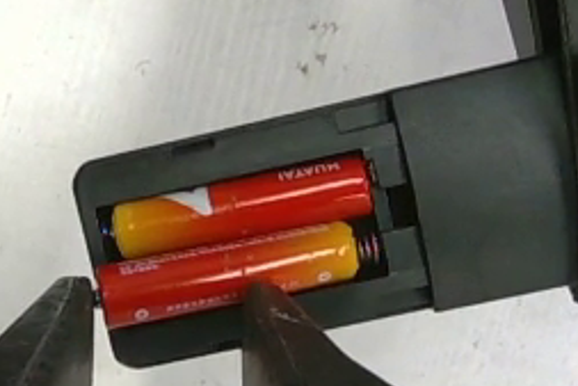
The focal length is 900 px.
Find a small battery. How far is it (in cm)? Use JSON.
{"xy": [332, 190], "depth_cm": 14.5}
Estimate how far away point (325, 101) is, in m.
0.33
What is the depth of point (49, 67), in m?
0.32
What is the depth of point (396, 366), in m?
0.33
